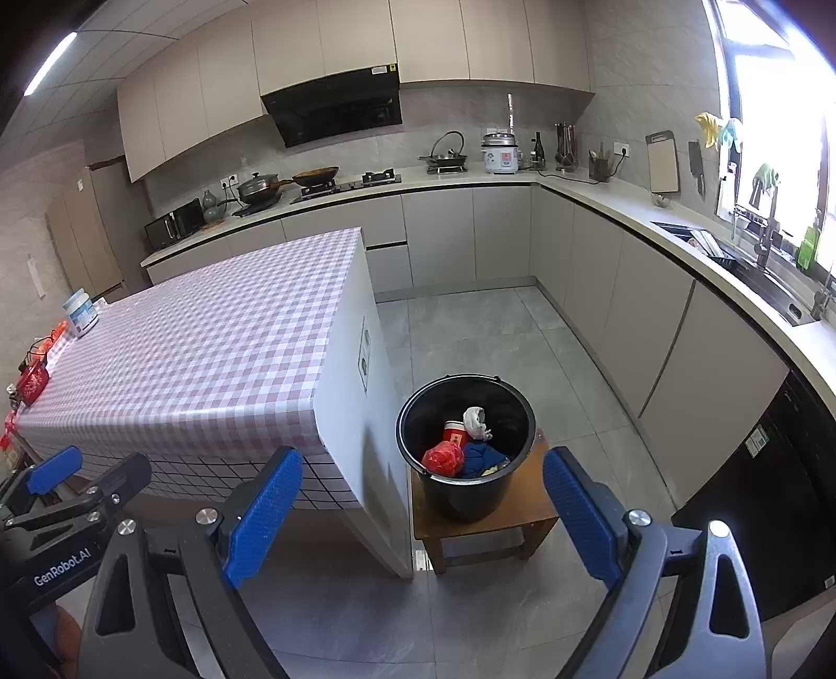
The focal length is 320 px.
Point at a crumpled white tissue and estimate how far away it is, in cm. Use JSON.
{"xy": [476, 421], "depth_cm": 61.5}
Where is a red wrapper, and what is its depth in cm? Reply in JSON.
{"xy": [443, 458], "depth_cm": 56.1}
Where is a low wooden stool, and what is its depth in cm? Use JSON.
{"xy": [528, 504], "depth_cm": 63.5}
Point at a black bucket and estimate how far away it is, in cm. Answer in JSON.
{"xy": [465, 496], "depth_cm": 51.4}
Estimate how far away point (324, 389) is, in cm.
38.6
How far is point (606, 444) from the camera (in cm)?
118.1
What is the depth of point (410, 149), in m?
2.02
